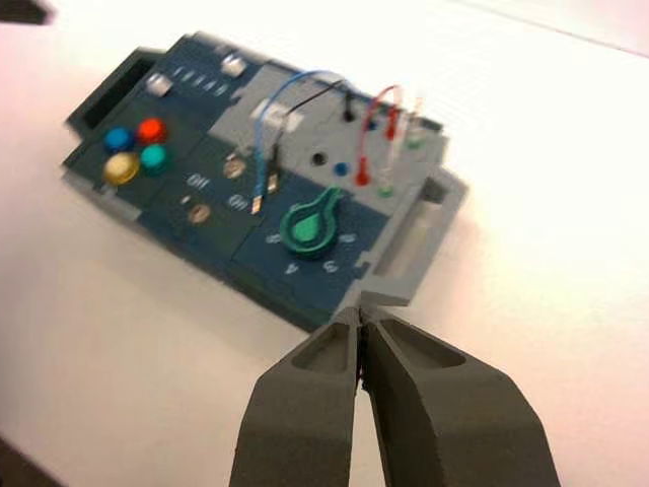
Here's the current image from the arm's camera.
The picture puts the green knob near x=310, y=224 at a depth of 34.9 cm.
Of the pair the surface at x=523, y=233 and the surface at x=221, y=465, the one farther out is the surface at x=523, y=233.
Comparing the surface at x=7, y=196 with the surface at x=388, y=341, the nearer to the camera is the surface at x=388, y=341.
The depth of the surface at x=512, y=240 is 44.4 cm.
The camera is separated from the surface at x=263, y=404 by 7.5 cm.
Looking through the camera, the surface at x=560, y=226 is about 44.5 cm away.
